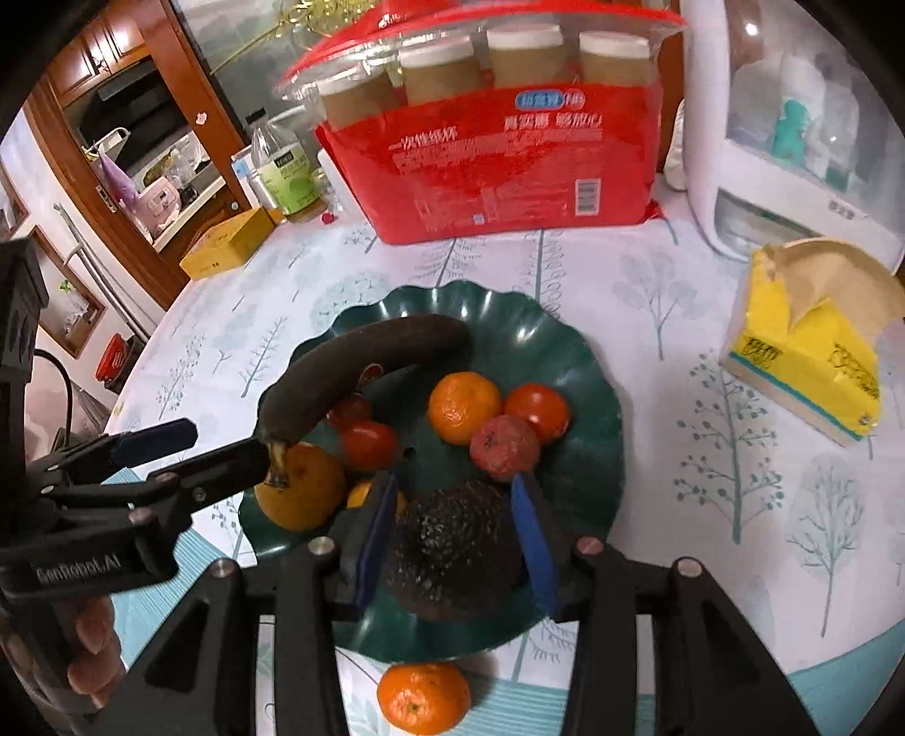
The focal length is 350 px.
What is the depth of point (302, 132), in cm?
34.4
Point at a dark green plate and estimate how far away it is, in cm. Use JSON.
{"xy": [520, 343], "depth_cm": 21.5}
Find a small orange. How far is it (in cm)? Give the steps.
Location: (466, 399)
Edges: (435, 430), (488, 380)
Span in the image = √((488 − 435)² + (430 − 380)²) = 73 px
Actual span ≈ 3.9 cm
Depth = focal length × actual span / span in the image = 350 × 3.9 / 73 = 18.7 cm
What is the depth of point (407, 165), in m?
0.23
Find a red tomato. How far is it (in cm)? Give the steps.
Location: (538, 405)
Edges: (514, 389), (565, 431)
Span in the image = √((565 − 514)² + (431 − 389)²) = 66 px
Actual span ≈ 3.4 cm
Depth = focal length × actual span / span in the image = 350 × 3.4 / 66 = 18.0 cm
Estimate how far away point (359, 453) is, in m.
0.19
